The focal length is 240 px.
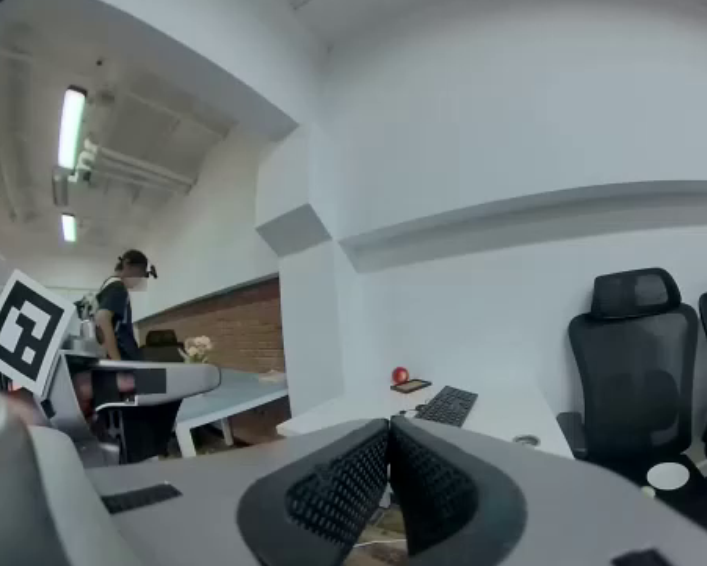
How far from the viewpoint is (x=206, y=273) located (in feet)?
7.297

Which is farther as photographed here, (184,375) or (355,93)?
(355,93)

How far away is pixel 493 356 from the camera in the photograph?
908mm

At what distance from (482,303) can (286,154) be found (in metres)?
1.319

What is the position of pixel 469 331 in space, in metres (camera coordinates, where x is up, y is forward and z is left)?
(-0.219, 0.980, -0.523)

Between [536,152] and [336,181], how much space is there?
988 millimetres

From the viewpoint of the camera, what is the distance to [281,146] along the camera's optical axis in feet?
4.369

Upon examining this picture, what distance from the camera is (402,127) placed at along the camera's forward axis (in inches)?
42.64

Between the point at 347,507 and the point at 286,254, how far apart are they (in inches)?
56.92

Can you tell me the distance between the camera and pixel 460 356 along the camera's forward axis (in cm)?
98.9

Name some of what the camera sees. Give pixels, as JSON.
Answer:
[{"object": "keyboard", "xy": [449, 405]}]

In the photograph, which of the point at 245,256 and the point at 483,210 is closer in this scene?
the point at 483,210

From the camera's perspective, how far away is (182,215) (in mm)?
2906

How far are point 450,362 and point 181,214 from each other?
3698 millimetres

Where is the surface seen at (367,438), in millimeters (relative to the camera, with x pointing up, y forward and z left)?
(-63, 86, -4)

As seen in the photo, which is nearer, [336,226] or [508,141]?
[508,141]

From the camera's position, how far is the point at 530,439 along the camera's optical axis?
38.6 cm

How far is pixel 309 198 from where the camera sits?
1128 millimetres
